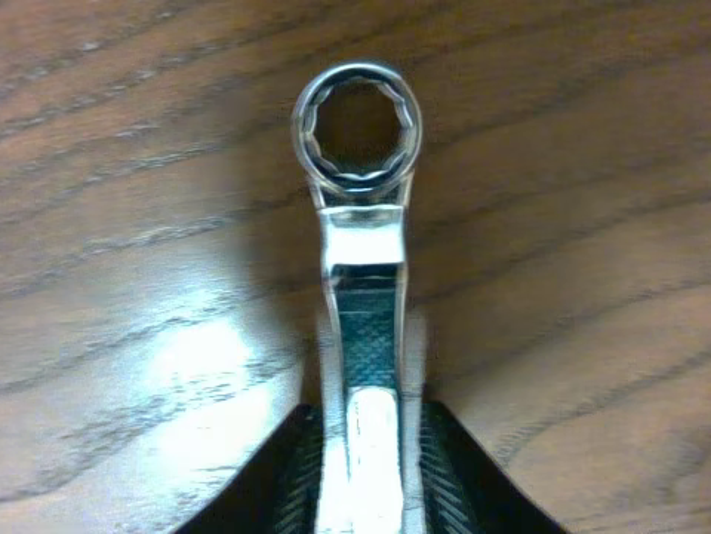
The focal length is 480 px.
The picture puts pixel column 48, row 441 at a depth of 9.9 cm.
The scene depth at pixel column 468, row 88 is 7.5 cm.
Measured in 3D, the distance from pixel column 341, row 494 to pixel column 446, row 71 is 8.6 cm.
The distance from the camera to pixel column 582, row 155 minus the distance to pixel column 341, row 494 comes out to -2.5 cm.
